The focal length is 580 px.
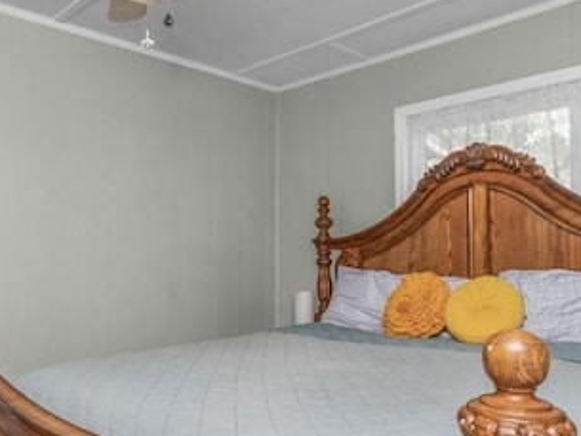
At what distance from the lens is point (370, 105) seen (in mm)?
3903

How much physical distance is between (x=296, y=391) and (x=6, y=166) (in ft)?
6.78

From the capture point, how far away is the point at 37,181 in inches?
118

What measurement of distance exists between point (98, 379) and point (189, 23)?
216cm

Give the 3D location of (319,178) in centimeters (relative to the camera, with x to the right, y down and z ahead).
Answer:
(19, -27, 416)

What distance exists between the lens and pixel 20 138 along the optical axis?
297 centimetres

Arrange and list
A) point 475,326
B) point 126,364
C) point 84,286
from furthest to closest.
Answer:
point 84,286 > point 475,326 > point 126,364

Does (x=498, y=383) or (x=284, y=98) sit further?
(x=284, y=98)

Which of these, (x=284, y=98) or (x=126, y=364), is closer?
(x=126, y=364)

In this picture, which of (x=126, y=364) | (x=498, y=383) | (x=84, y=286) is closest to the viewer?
(x=498, y=383)

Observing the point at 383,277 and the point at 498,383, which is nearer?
the point at 498,383

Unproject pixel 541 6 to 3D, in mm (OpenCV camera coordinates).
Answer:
(1273, -1069, 3131)

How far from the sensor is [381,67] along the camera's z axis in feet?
12.7

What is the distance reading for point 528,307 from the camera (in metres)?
2.68

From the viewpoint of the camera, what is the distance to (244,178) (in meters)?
4.20

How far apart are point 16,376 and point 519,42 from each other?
3171 millimetres

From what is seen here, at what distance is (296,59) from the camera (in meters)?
3.87

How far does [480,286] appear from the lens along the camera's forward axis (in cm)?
277

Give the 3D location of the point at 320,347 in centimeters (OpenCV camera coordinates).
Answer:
(13, 58, 254)

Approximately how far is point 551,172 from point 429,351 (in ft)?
4.22

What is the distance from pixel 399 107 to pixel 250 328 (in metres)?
1.83

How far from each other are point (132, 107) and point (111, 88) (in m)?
0.17

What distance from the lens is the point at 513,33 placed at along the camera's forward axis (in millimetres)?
3247
